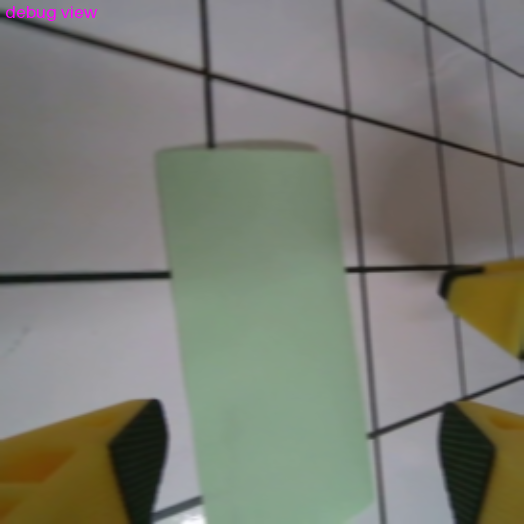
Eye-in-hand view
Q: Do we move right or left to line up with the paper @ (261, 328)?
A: left
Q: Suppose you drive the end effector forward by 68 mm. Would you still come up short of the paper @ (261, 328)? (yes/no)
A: yes
